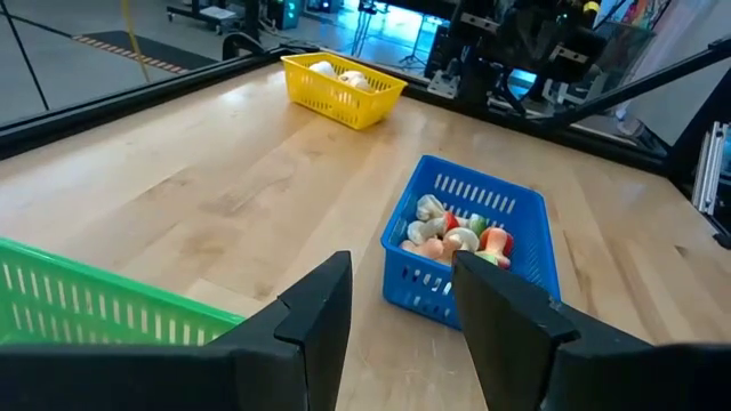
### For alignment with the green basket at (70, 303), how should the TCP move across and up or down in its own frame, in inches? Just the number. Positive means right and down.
-6.0, 1.8

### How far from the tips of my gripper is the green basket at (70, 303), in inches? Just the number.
6.5

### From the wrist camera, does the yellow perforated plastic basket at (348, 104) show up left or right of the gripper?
left

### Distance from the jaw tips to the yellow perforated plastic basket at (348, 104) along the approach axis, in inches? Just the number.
16.4

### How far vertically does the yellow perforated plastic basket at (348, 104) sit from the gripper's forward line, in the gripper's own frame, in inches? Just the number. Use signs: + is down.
-0.7

